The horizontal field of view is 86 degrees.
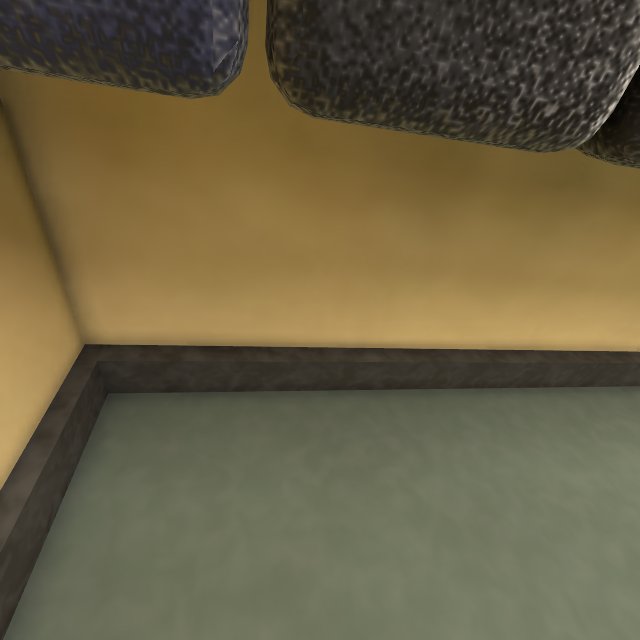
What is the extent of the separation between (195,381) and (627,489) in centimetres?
99.3

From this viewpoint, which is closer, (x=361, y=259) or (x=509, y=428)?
(x=361, y=259)

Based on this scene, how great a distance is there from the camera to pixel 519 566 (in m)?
0.602

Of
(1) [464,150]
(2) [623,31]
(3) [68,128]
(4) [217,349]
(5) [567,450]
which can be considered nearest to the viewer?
(2) [623,31]

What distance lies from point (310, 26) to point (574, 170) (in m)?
0.704

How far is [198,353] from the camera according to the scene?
0.755m

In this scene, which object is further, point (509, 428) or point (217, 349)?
point (509, 428)

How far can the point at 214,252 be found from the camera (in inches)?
25.33

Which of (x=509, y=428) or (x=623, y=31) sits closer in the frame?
(x=623, y=31)

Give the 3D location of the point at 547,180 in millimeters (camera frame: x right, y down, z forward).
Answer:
(433, -266, 653)

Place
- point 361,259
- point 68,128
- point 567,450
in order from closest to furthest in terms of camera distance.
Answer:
1. point 68,128
2. point 361,259
3. point 567,450

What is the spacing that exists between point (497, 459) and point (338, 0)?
864 millimetres

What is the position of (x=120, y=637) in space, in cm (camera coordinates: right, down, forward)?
(-26.7, 42.4, 45.8)

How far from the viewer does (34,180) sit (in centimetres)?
52.8

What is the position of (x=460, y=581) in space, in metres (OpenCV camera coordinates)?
(0.234, 0.435, 0.570)

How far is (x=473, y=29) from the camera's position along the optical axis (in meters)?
0.168

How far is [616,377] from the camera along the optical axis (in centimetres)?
101.8

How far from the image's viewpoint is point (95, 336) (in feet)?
2.358

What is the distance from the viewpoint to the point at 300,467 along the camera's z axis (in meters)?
0.687

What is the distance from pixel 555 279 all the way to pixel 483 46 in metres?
0.796

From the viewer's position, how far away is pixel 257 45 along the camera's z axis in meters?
0.469

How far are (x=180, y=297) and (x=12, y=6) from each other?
0.578 metres

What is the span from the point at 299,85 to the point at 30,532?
666 mm
